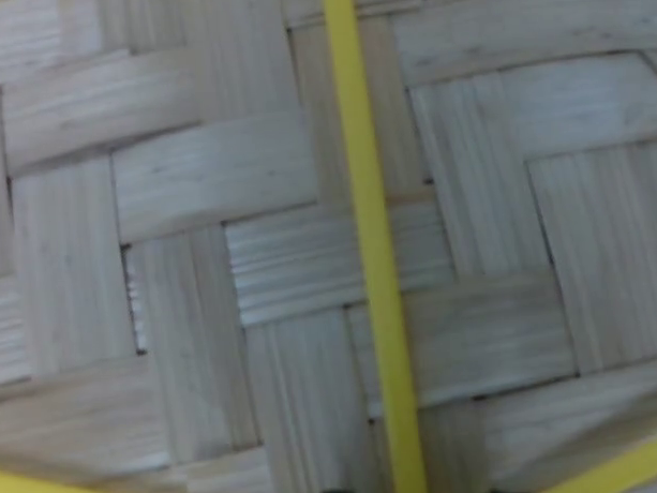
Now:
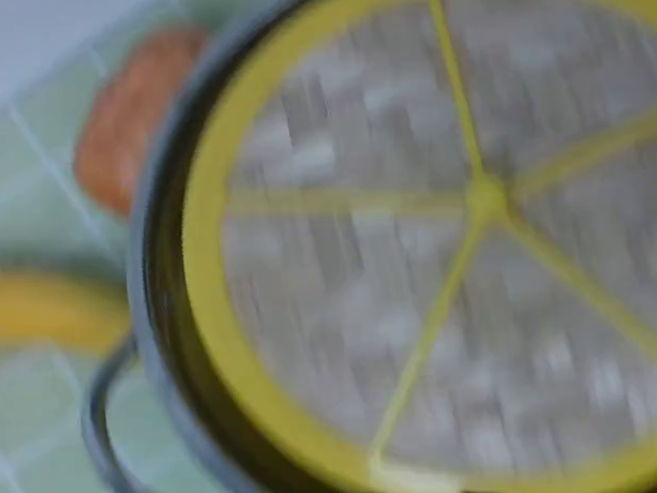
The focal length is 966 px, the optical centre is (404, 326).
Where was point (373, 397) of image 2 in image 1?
out of view
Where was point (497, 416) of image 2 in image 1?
out of view
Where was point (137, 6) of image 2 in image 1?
out of view
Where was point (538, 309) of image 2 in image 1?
out of view
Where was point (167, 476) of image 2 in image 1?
out of view
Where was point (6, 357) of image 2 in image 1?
out of view
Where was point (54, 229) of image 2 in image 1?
out of view
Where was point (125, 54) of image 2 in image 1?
out of view
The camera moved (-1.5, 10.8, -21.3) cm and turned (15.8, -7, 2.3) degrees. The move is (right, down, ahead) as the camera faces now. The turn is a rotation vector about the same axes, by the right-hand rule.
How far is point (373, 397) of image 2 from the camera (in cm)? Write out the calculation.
Match in image 1: out of view, so can't triangulate
Depth ≈ 32.3 cm
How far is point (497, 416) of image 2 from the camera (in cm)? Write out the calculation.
Match in image 1: out of view, so can't triangulate
Depth ≈ 31.2 cm
